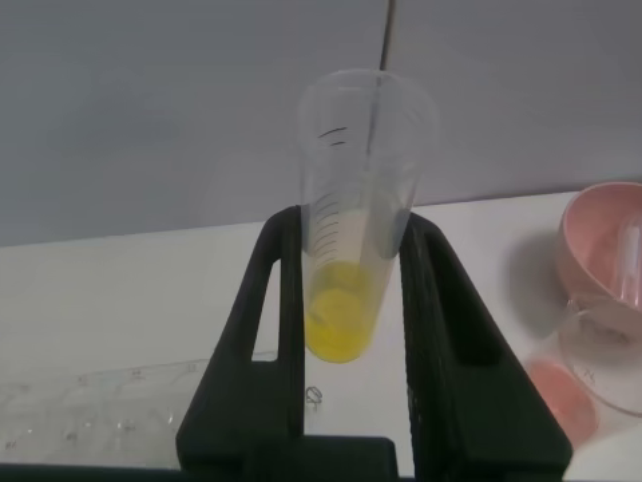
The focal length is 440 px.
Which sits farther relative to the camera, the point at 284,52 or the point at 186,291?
the point at 186,291

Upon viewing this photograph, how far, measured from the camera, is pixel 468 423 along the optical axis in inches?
2.68

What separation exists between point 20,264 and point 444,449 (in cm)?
47.9

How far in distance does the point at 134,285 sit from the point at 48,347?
0.289 feet

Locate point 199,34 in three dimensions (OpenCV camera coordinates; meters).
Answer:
(-0.084, -0.143, 0.299)

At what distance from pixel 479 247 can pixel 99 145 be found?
0.37m

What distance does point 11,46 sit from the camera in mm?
285

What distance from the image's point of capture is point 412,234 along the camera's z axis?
4.37 inches

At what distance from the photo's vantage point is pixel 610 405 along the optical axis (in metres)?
0.35

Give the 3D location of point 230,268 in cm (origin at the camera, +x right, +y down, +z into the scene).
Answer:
(-9.0, 2.7, 43.0)

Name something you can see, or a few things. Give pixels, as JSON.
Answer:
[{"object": "empty-looking clear tube", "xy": [629, 268]}]

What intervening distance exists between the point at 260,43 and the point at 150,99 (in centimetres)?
9.6

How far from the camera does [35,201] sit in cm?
39.7

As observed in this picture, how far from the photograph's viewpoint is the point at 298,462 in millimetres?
63

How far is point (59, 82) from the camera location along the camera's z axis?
1.018 ft

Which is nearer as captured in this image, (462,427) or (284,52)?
(462,427)

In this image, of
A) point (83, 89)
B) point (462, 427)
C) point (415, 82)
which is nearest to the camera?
point (462, 427)

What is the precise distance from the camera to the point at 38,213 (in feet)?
1.34
